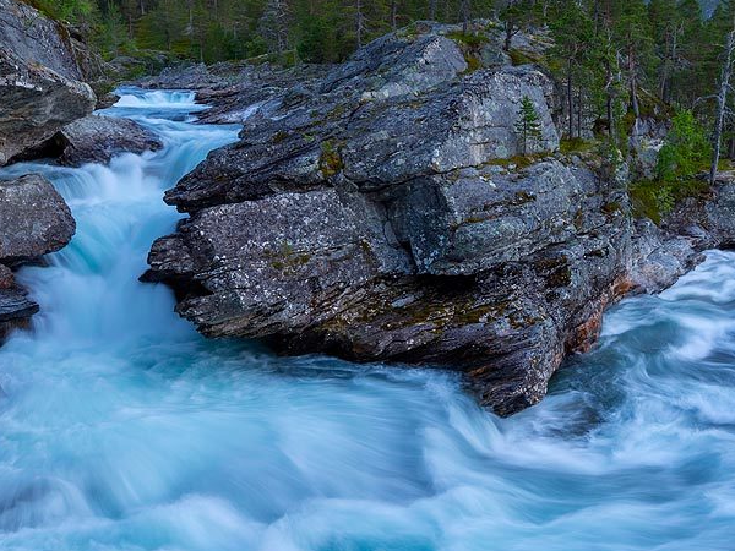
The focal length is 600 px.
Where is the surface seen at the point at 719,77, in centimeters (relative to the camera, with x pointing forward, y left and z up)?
(4663, -3070, 1738)

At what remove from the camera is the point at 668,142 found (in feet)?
105

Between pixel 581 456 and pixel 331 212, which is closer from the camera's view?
pixel 581 456

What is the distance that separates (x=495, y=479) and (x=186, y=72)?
60.5 metres

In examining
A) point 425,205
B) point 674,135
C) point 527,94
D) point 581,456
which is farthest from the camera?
point 674,135

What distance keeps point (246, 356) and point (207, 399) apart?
1993 millimetres

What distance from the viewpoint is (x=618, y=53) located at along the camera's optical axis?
31.9 metres

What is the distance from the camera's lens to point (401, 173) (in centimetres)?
1704

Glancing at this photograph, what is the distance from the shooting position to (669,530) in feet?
36.9

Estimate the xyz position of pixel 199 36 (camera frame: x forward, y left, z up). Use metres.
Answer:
(84.86, 21.28, 31.96)

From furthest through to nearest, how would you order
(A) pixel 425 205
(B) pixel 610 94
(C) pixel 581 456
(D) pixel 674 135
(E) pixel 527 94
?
1. (D) pixel 674 135
2. (B) pixel 610 94
3. (E) pixel 527 94
4. (A) pixel 425 205
5. (C) pixel 581 456

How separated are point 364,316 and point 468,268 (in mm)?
3129

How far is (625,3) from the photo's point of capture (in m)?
41.0

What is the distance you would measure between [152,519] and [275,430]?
9.95ft

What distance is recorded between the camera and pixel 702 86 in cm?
5118

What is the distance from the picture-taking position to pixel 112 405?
15172 millimetres

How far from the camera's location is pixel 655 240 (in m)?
26.2

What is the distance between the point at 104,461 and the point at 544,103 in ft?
59.1

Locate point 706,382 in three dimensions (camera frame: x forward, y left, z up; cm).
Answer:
(1661, -1025, -329)

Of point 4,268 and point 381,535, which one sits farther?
point 4,268

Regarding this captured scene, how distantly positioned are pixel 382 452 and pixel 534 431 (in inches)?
157

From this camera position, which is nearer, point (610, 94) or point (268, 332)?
point (268, 332)

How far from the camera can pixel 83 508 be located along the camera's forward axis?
12.2 m
